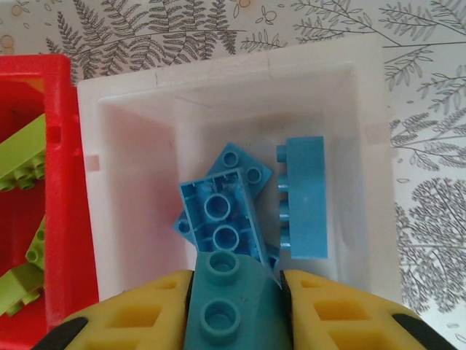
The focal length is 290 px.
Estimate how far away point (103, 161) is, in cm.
12.0
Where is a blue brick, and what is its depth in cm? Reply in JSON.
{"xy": [304, 208], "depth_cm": 14.7}
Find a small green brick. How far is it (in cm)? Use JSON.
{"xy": [36, 251], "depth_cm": 18.8}
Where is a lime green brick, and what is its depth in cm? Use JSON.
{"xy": [23, 149], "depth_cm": 17.5}
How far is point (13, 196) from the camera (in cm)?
21.3
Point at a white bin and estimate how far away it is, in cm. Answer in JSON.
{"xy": [156, 125], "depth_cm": 16.2}
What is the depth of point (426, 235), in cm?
16.8
